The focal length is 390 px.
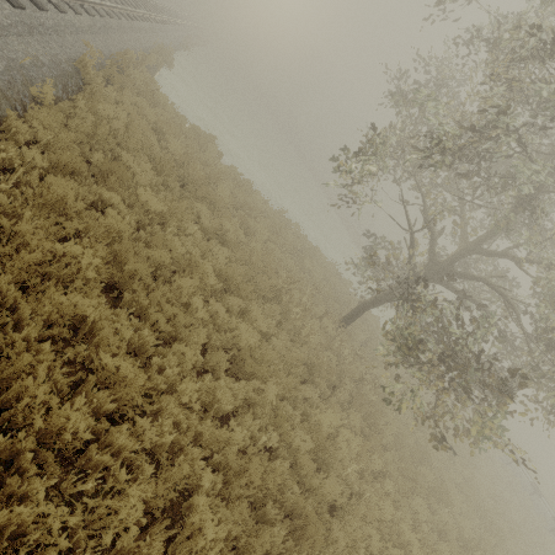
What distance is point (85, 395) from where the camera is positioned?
4311 mm

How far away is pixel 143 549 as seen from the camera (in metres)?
3.68

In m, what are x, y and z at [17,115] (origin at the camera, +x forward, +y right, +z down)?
(6.72, -4.61, -2.87)

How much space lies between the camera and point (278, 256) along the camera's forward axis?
1437cm

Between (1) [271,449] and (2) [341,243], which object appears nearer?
(1) [271,449]

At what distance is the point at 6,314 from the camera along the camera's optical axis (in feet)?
13.6

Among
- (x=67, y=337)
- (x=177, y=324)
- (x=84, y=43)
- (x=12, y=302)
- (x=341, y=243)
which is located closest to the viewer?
(x=12, y=302)

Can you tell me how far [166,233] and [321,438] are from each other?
17.1ft

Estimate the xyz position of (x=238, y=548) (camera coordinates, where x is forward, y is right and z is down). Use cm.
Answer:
(483, -50, 336)

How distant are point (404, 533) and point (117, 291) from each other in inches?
297

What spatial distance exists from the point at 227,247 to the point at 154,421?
6486mm

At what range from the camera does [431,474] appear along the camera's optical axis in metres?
11.4

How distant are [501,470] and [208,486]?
2275cm

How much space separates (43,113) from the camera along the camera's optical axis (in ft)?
22.7

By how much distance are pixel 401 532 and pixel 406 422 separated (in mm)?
6116

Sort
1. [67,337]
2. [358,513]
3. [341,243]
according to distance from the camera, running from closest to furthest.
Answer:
[67,337]
[358,513]
[341,243]

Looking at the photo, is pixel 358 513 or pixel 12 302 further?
pixel 358 513

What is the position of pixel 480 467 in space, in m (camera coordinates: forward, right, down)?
(18.55, 9.21, 8.68)

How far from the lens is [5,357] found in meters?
4.05

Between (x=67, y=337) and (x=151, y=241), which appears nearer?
(x=67, y=337)

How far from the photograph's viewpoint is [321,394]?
33.3 feet

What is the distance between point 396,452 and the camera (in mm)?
11404
